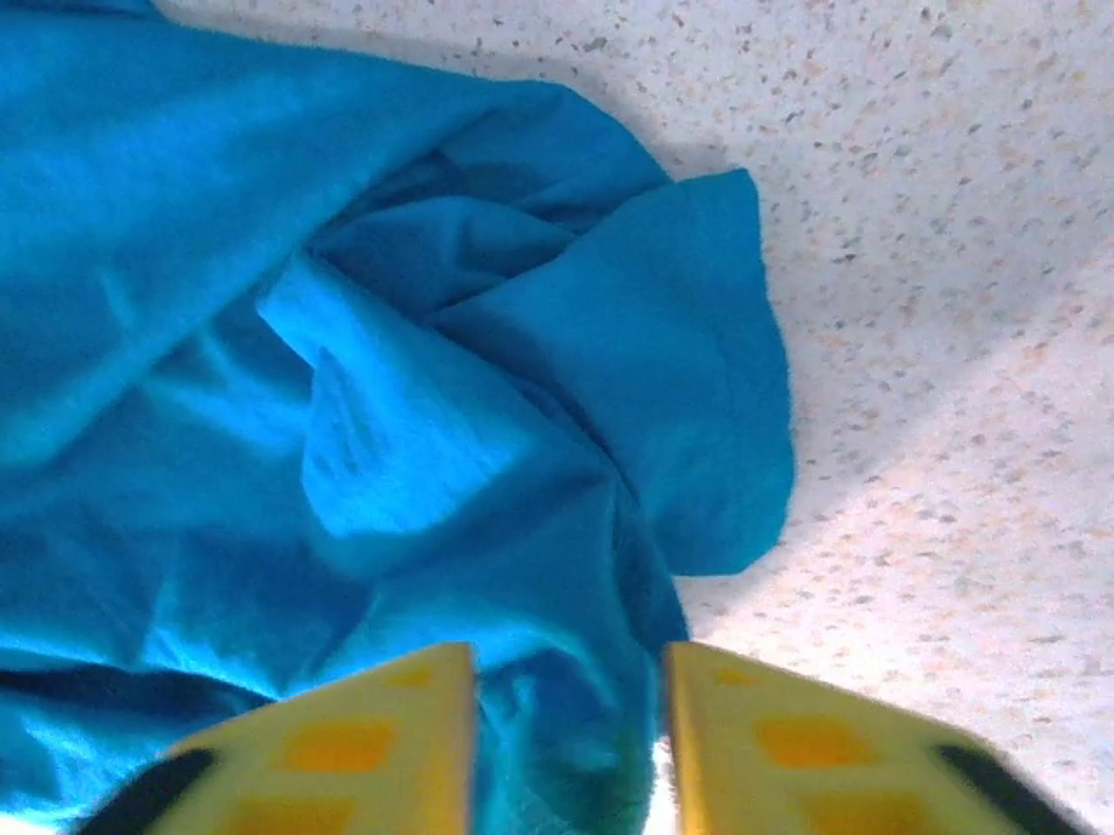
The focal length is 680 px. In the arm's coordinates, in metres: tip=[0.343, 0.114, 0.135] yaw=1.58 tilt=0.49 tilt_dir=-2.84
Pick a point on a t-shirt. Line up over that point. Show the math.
T-shirt: pixel (453, 400)
Spot straight below the gripper: (602, 600)
Error right in the picture ≈ -0.035 m
Error up in the picture ≈ 0.041 m
Picture right, in the arm's axes = (cos(yaw), sin(yaw)) = (cos(1.58), sin(1.58)) = (-0.009, 1.000)
Picture up, in the arm's axes = (-sin(yaw), cos(yaw)) = (-1.000, -0.009)
Move = error right · picture right + error up · picture up = -0.035 · (-0.009, 1.000) + 0.041 · (-1.000, -0.009) = (-0.041, -0.035) m
Target = tip + move = (0.343, 0.114) + (-0.041, -0.035) = (0.302, 0.079) m
Distance to move = √((-0.041)² + (-0.035)²) = 0.054 m
Lined up already (within 0.02 m)? 0.054 ≥ 0.02, so no
